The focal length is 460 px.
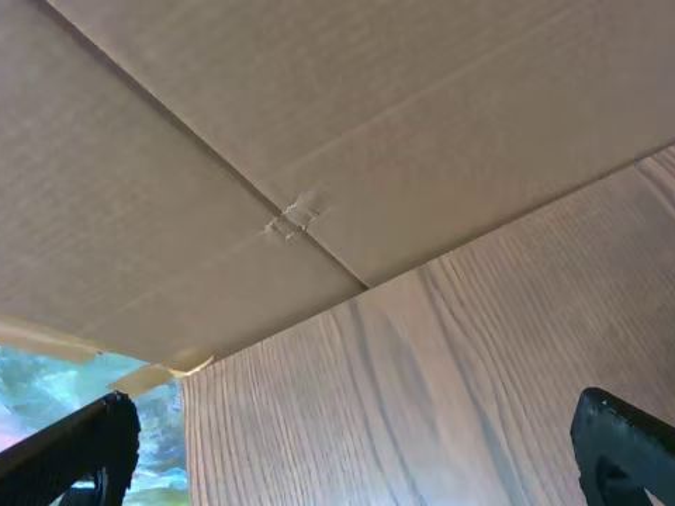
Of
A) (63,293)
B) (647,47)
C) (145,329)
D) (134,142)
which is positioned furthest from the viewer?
(145,329)

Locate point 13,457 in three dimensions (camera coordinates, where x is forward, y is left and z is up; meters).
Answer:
(0.066, 0.047, -0.030)

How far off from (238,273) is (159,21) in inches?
7.53

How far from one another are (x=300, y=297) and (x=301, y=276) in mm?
34

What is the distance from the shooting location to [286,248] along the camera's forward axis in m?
0.327

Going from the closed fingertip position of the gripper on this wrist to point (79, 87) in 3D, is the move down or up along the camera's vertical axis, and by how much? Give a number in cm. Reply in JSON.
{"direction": "up", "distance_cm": 10.4}

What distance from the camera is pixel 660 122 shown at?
0.320 metres

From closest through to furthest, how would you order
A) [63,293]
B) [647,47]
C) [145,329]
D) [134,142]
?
[134,142], [647,47], [63,293], [145,329]

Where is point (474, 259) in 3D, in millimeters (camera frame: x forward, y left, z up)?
(374, -113, -5)

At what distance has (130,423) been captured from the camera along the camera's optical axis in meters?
0.094

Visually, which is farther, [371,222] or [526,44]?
[371,222]

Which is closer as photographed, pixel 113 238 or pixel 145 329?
pixel 113 238

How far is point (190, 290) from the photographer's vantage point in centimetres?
34.4

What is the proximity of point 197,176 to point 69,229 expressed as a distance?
8.3 cm

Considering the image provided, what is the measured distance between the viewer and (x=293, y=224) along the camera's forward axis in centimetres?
30.5

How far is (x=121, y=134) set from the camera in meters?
0.218

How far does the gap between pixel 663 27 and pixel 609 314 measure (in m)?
0.182

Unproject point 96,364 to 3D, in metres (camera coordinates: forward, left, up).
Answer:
(0.422, 0.222, -0.103)

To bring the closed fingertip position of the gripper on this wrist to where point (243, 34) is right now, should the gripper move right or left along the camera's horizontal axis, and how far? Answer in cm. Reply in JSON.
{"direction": "left", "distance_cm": 4.0}

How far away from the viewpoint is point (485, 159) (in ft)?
0.983

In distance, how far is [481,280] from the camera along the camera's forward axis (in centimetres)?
36.4

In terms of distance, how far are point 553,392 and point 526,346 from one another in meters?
0.036

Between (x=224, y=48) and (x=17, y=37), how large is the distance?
7.6 centimetres

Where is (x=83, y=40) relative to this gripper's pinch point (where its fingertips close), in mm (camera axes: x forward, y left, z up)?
(84, 100, 118)

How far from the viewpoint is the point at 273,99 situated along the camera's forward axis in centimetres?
22.0

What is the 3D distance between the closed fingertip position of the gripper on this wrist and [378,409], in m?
0.276
